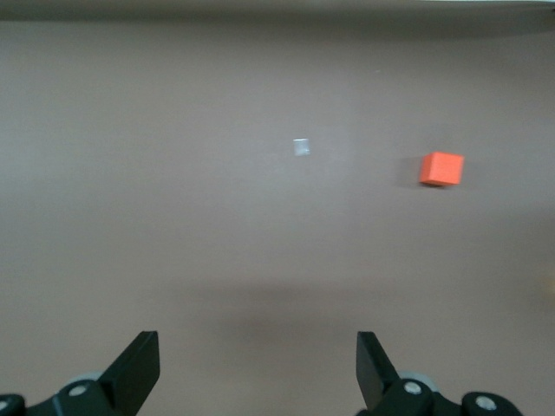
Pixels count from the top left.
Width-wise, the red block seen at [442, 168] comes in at 6.5 cm.
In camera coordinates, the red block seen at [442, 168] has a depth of 56.0 cm.
